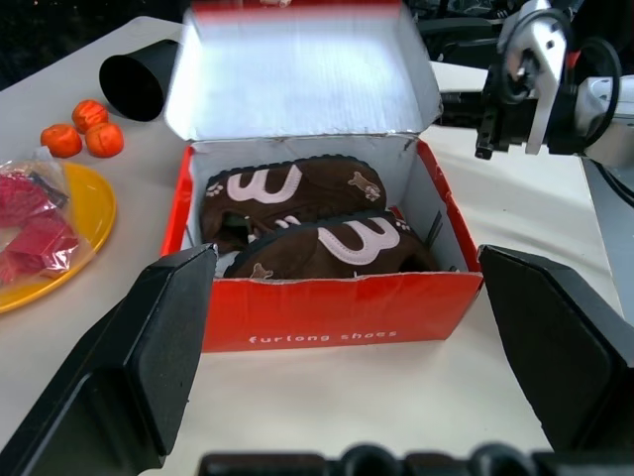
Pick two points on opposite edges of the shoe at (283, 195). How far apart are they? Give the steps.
True span: about 15.1 cm
Edge pixels: (200, 220), (373, 170)
Apparent span = sqrt((373 - 200)^2 + (220 - 170)^2) = 180 px
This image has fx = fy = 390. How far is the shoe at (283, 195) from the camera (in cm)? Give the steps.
Distance from the camera = focal length * true span / apparent span = 390 * 15.1 / 180 = 32.7 cm
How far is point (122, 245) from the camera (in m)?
0.359
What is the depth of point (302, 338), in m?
0.277
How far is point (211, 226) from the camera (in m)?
0.316
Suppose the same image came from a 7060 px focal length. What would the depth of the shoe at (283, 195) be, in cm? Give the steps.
Distance from the camera = focal length * true span / apparent span = 7060 * 15.1 / 180 = 592.3 cm
